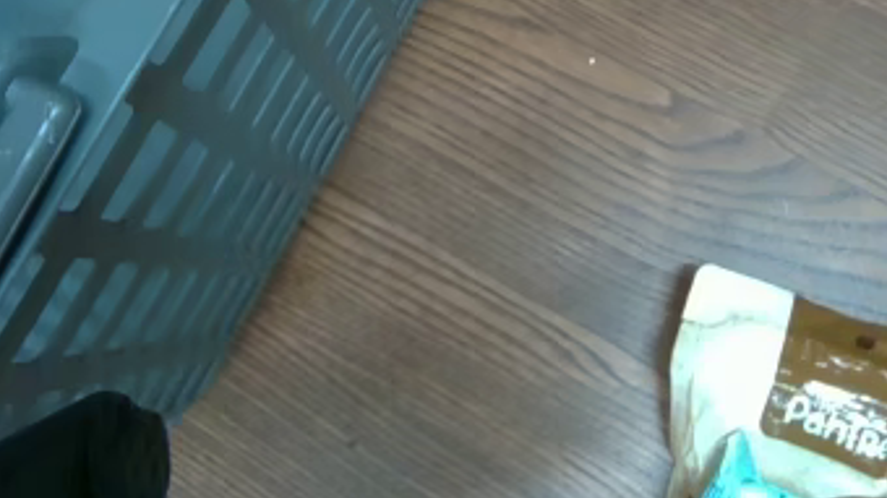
Operator: Is there more horizontal room between the beige snack pouch at column 846, row 405 and the left edge of the photo than between it and the right edge?
Robot: Yes.
Operator: Which way should the gripper move sideways to back away from the beige snack pouch at column 846, row 405, right or left, from the camera's view?
Robot: Left.
